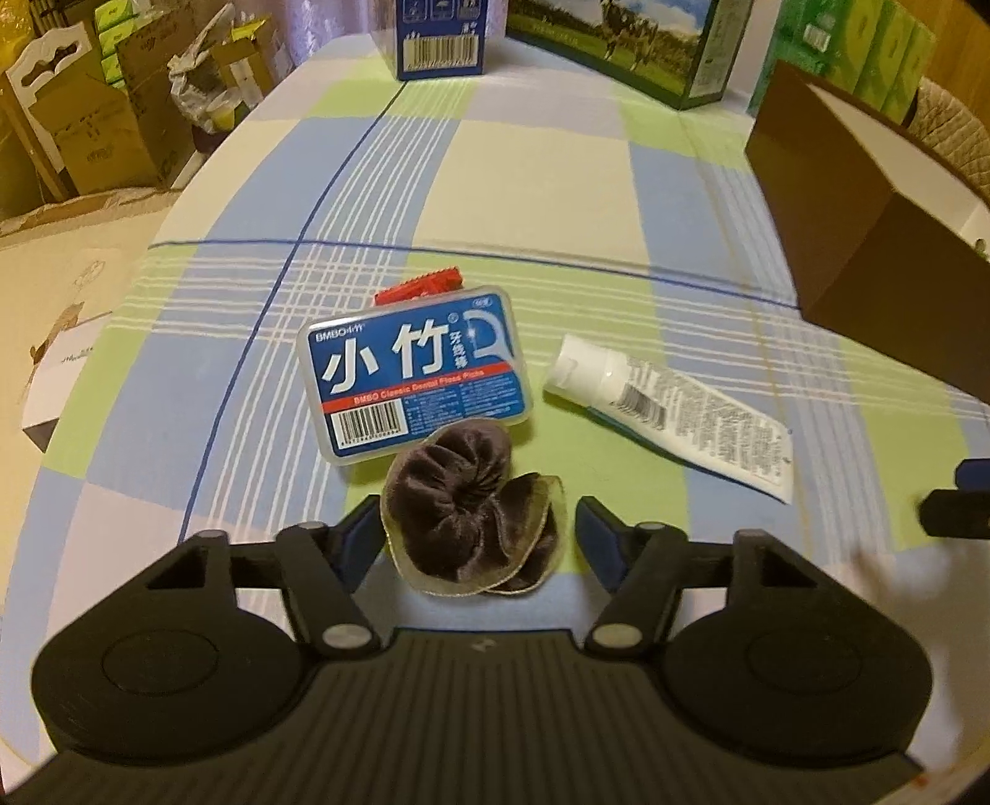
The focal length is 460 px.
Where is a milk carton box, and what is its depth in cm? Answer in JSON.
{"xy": [619, 46], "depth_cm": 39.7}
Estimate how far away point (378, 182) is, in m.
0.296
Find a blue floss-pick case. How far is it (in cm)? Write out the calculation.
Pixel: (414, 378)
Edges: (309, 398), (519, 348)
Size in pixels = sqrt((519 - 309)^2 + (398 - 348)^2) = 216 px
Actual size ≈ 8.2 cm
Depth = focal length * actual size / size in pixels = 460 * 8.2 / 216 = 17.5 cm
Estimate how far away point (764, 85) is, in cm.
39.4
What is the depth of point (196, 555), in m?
0.079
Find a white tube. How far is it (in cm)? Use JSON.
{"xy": [674, 415], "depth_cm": 19.8}
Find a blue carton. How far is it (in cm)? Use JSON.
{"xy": [439, 34], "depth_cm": 35.2}
